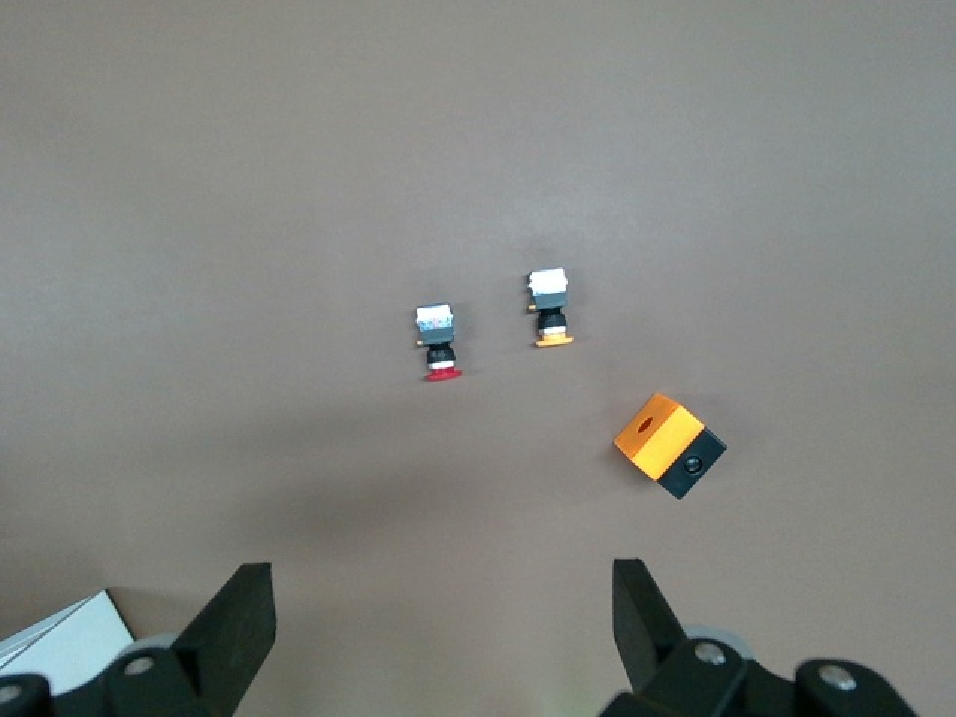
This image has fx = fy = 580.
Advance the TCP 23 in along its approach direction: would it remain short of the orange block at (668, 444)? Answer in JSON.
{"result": false}
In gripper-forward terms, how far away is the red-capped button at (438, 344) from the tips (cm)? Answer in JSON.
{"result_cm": 43.6}
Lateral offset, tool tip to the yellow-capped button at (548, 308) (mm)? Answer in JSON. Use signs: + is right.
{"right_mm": 83}
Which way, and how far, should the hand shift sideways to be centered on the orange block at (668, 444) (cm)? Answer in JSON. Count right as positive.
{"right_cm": 19.4}
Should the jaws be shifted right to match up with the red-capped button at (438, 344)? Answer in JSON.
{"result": false}
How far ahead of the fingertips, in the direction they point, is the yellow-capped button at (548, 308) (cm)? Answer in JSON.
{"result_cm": 43.2}
